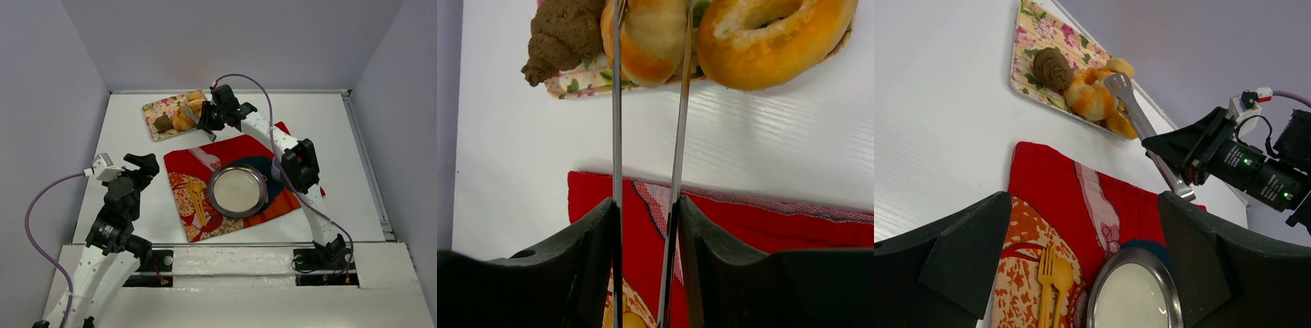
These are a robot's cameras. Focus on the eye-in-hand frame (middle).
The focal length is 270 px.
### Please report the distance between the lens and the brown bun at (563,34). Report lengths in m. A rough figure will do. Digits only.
0.23

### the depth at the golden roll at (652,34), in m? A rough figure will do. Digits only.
0.17

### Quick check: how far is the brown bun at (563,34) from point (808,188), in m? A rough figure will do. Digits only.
0.24

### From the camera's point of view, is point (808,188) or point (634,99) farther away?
point (634,99)

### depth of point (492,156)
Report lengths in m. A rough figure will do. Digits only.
0.42

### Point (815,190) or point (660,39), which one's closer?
point (660,39)

